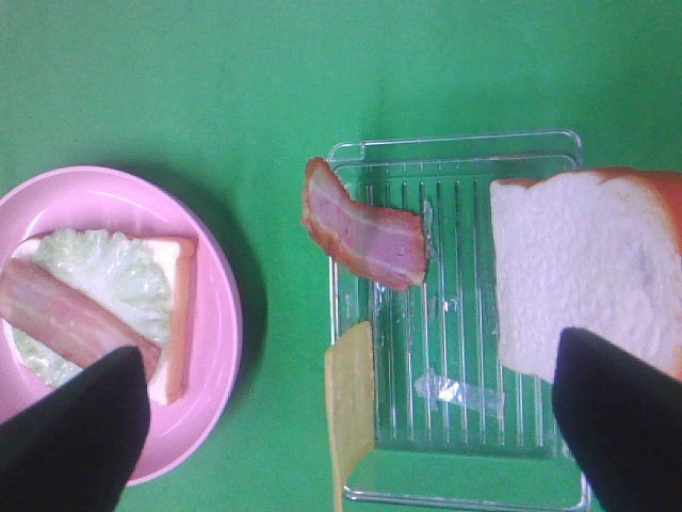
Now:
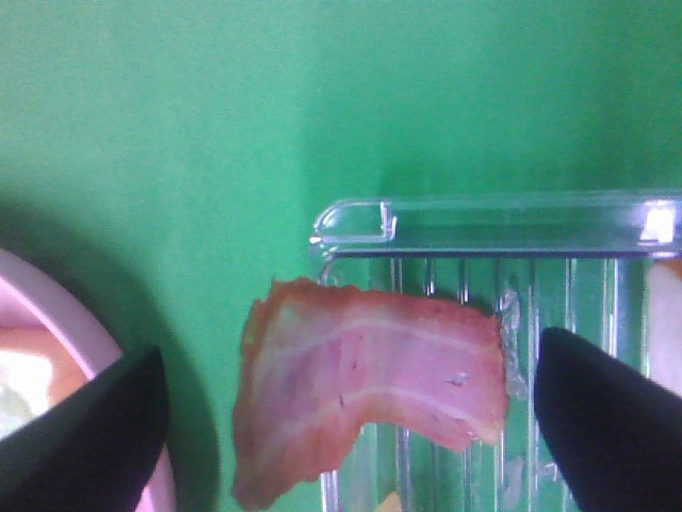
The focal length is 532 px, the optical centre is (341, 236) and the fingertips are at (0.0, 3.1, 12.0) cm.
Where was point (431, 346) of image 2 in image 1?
[387, 234]
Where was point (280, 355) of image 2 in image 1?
[316, 189]
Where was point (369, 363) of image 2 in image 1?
[354, 239]
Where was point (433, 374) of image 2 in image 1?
[388, 250]
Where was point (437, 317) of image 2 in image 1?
[389, 217]
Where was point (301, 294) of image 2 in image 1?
[325, 166]
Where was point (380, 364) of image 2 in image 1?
[360, 242]
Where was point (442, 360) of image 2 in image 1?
[393, 241]
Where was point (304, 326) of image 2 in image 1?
[327, 185]
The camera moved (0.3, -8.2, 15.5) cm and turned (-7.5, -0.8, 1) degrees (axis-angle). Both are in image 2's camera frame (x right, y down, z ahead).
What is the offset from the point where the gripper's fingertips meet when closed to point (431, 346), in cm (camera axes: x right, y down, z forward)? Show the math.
In image 1: (387, 234)
Lens distortion: small
With the camera's turn undone = (387, 234) rotated by (7.5, 0.8, -1) degrees = (394, 163)
Shift in y = 163 - 346 = -183 px
Pixels from centre = 163 - 236 = -73 px
Depth = (focal length * move down - pixels from centre * move ahead) / shift = (532 * (-8.2) - (-73) * 15.5) / (-183) = (-4362.4 - (-1131.5)) / (-183) = -3230.9 / (-183) = 17.7 cm
Right of the camera = (x - centre x) * depth / focal length = (431 - 341) * 17.7 / 532 = 3.0 cm
Down from the camera = (y - centre y) * depth / focal length = (346 - 236) * 17.7 / 532 = 3.7 cm
From the fingertips = (right, down, depth) - fingertips = (3.0, 3.7, 17.7) - (0.0, 3.1, 12.0) = (3.0, 0.6, 5.7) cm
Between the fingers? no
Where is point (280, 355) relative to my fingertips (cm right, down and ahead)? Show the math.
In image 1: (316, 189)
Lens distortion: small
With the camera's turn undone = (316, 189) rotated by (7.5, 0.8, -1) degrees = (322, 118)
Shift in y = 118 - 355 = -237 px
Pixels from centre = 118 - 236 = -118 px
Depth = (focal length * move down - pixels from centre * move ahead) / shift = (532 * (-8.2) - (-118) * 15.5) / (-237) = (-4362.4 - (-1829)) / (-237) = -2533.4 / (-237) = 10.7 cm
Right of the camera = (x - centre x) * depth / focal length = (280 - 341) * 10.7 / 532 = -1.2 cm
Down from the camera = (y - centre y) * depth / focal length = (355 - 236) * 10.7 / 532 = 2.4 cm
From the fingertips = (right, down, depth) - fingertips = (-1.2, 2.4, 10.7) - (0.0, 3.1, 12.0) = (-1.2, -0.7, -1.3) cm
Between the fingers? maybe
